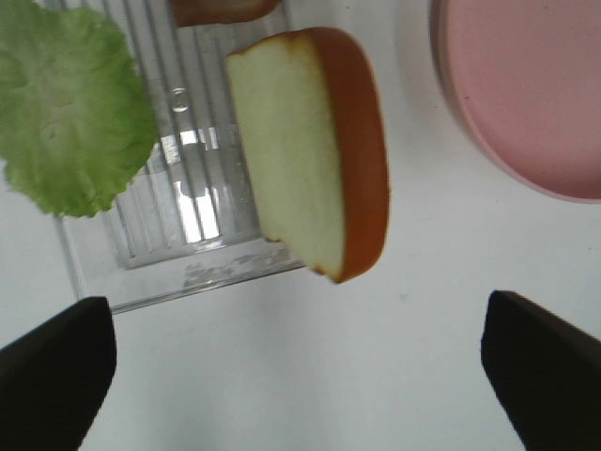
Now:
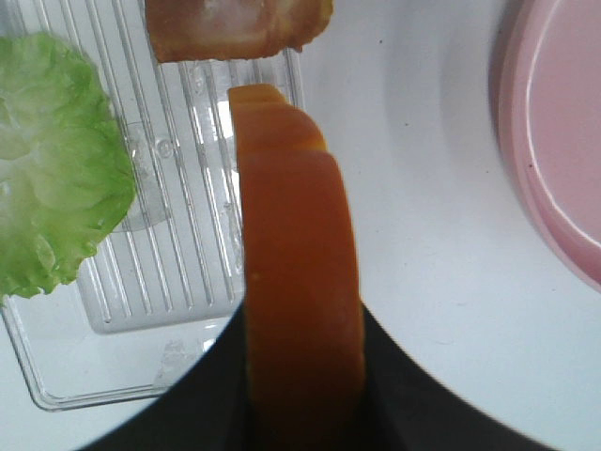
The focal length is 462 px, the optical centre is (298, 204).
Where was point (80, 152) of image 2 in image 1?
[112, 103]
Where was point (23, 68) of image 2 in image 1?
[63, 36]
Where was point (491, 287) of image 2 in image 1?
[449, 205]
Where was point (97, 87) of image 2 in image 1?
[125, 51]
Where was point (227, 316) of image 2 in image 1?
[237, 244]
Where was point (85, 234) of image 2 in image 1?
[117, 173]
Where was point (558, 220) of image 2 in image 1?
[494, 141]
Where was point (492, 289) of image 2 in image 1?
[450, 207]
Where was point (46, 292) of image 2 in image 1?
[90, 216]
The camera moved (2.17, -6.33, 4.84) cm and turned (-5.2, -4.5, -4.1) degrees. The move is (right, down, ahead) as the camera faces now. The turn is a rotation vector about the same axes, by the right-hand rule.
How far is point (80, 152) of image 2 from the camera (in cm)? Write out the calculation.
Same point in image 1: (112, 103)
Lens distortion: small
Corrected for the turn = (112, 103) rotated by (5.2, 4.5, 4.1) degrees = (158, 50)
Shift in y = 50 - 152 = -102 px
Pixels from centre = 50 - 204 = -154 px
Depth = (focal length * move down - pixels from centre * move ahead) / shift = (462 * (-6.33) - (-154) * 4.84) / (-102) = (-2924.46 - (-745.36)) / (-102) = -2179.1 / (-102) = 21.4 cm
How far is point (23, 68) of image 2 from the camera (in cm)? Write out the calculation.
Same point in image 1: (63, 36)
Lens distortion: small
Corrected for the turn = (63, 36) rotated by (5.2, 4.5, 4.1) degrees = (113, -22)
Shift in x = 113 - 23 = 90 px
Pixels from centre = 113 - 298 = -185 px
Depth = (focal length * move right - pixels from centre * move ahead) / shift = (462 * 2.17 - (-185) * 4.84) / 90 = (1002.54 - (-895.4)) / 90 = 1897.94 / 90 = 21.1 cm
